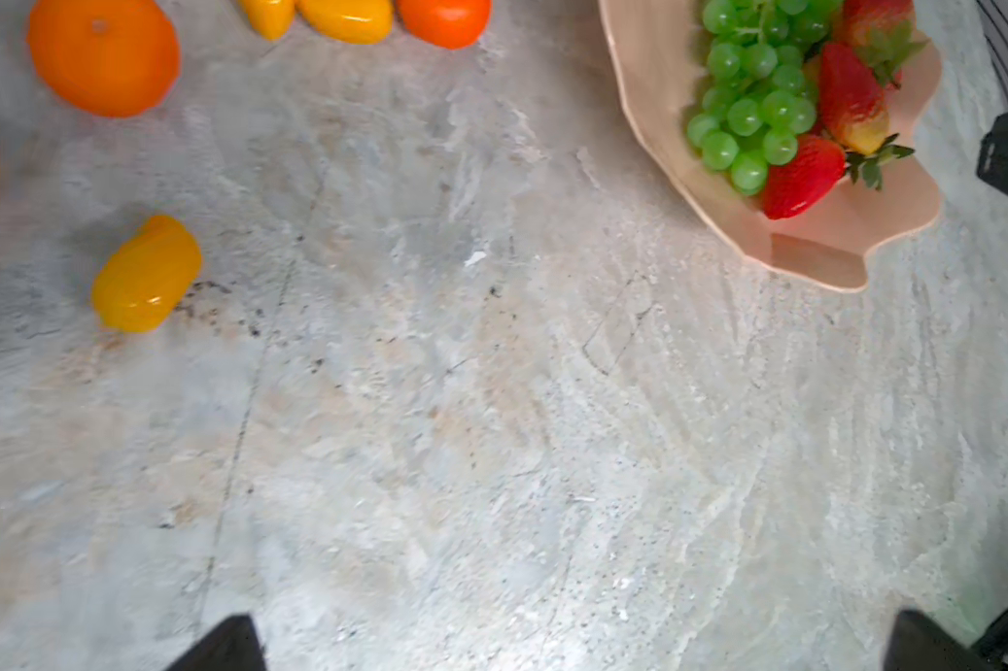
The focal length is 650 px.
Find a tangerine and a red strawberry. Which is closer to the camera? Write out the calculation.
Tangerine: at (100, 33), depth ≈ 21.2 cm
Red strawberry: at (807, 175), depth ≈ 34.8 cm
Depths: 21.2 < 34.8
Answer: tangerine
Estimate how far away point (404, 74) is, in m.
0.29
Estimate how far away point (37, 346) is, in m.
0.21
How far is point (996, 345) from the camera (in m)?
0.50
